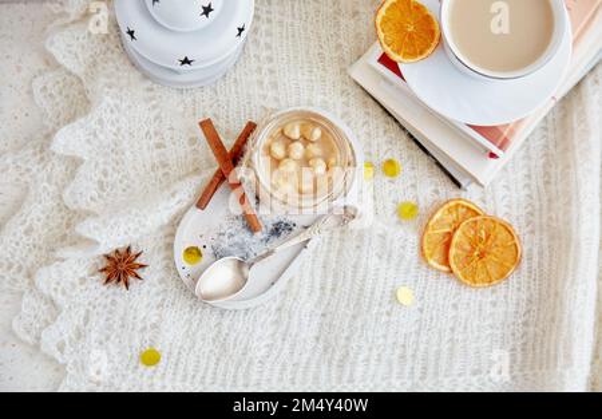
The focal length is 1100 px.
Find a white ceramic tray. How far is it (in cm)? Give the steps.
Position in the image: (248, 244)
Opposite edges: (175, 265), (368, 206)
Size in the image = √((368 − 175)² + (265 − 206)²) = 202 px
True size ≈ 15.0 cm
Distance = focal length × true size / size in the image = 1100 × 15.0 / 202 = 81.7 cm
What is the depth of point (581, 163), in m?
0.826
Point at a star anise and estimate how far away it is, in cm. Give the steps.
Position in the image: (122, 267)
Opposite edges: (105, 277), (141, 253)
Size in the image = √((141 − 105)² + (277 − 253)²) = 43 px
True size ≈ 3.2 cm
Distance = focal length × true size / size in the image = 1100 × 3.2 / 43 = 81.9 cm
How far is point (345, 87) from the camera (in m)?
0.839
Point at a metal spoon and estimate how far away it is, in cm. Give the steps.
Position in the image: (240, 269)
Opposite edges: (195, 293), (355, 209)
Size in the image = √((355 − 195)² + (293 − 209)²) = 181 px
True size ≈ 13.2 cm
Distance = focal length × true size / size in the image = 1100 × 13.2 / 181 = 80.2 cm
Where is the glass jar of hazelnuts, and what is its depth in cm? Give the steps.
Position in the image: (304, 162)
Opposite edges: (250, 165), (361, 159)
Size in the image = √((361 − 250)² + (165 − 159)²) = 111 px
True size ≈ 8.1 cm
Distance = focal length × true size / size in the image = 1100 × 8.1 / 111 = 80.3 cm
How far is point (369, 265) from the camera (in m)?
0.829
